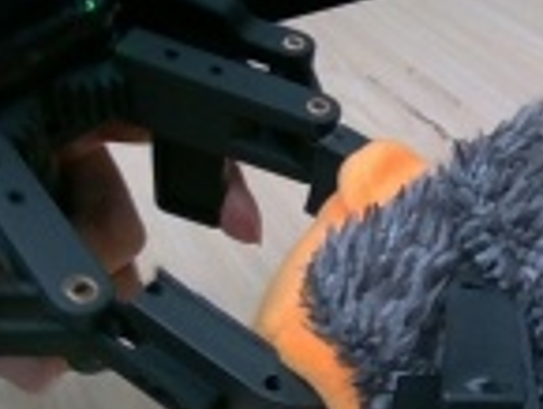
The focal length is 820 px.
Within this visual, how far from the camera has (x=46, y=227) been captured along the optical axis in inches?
6.21

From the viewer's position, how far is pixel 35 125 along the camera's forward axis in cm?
19.0

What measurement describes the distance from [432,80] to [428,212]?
0.378 metres

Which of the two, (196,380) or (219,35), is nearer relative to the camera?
(196,380)

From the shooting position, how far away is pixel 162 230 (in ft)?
1.280

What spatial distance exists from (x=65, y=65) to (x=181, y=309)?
0.251ft

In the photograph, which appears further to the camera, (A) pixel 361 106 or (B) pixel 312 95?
(A) pixel 361 106

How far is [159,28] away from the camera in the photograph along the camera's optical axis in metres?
0.212

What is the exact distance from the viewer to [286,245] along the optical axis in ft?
1.200

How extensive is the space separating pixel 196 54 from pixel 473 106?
0.909ft

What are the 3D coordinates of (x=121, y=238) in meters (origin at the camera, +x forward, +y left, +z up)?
(0.222, 0.036, -0.009)

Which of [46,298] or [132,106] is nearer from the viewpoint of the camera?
[46,298]

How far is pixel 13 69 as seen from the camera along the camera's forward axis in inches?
7.34

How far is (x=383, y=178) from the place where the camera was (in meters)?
0.167

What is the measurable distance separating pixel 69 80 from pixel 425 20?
1.305 feet

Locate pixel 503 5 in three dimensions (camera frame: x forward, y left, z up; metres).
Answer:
(0.555, -0.160, 0.139)

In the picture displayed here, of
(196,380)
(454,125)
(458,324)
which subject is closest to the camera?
(458,324)

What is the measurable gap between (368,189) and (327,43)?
1.278 feet

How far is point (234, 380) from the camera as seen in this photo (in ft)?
0.457

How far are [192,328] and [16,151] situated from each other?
5.4 cm

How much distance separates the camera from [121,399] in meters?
0.305

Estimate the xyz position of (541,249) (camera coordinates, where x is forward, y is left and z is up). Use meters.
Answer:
(0.101, -0.035, -0.006)

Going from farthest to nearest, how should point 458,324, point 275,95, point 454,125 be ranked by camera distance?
point 454,125 > point 275,95 > point 458,324
